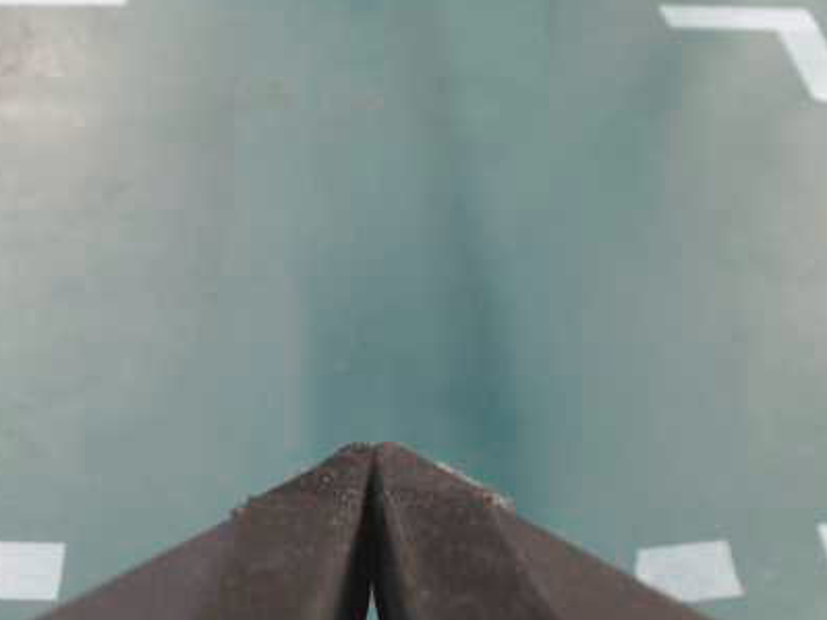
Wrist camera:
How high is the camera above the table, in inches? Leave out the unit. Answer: 10.5
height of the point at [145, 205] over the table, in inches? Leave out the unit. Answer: 0.0
